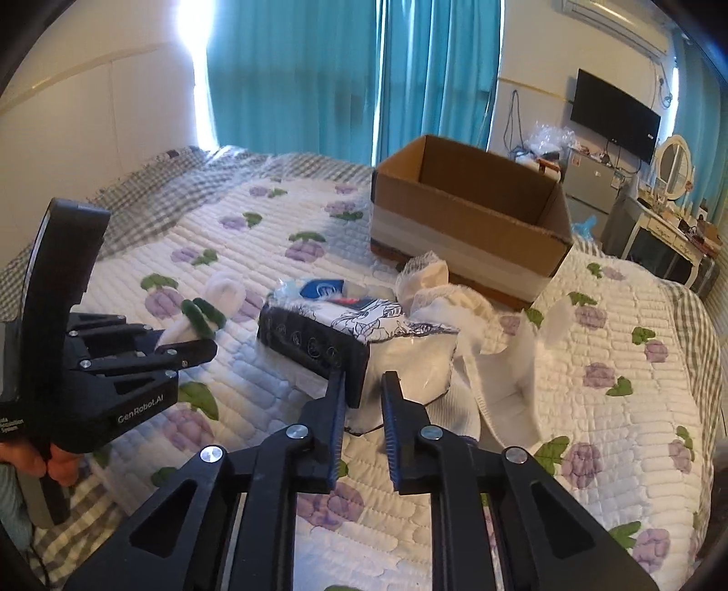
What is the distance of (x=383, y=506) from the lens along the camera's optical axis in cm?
15.2

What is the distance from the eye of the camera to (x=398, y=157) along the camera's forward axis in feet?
0.991

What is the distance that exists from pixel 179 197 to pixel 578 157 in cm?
185.6

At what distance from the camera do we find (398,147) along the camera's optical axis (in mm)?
2005

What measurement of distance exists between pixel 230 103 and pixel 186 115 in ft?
0.934

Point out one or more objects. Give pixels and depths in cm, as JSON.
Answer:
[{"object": "open box", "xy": [469, 218], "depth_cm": 24.2}, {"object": "tissue pack", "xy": [328, 337], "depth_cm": 12.8}]

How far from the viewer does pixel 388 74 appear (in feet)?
5.262

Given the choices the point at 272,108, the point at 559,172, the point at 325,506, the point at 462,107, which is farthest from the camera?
the point at 462,107

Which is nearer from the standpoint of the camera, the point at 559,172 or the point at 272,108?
the point at 272,108

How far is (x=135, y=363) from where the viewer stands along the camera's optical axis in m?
0.113

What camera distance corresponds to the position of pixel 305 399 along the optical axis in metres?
0.203

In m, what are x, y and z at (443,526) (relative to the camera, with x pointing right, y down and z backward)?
(0.017, 0.047, -0.044)

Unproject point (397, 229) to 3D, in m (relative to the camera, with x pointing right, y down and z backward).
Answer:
(0.037, -0.082, -0.294)

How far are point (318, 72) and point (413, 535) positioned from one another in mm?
1808

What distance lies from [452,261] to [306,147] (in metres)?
1.472

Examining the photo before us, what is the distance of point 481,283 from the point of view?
0.290 metres

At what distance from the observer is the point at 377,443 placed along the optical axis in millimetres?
181

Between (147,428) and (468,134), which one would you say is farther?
(468,134)
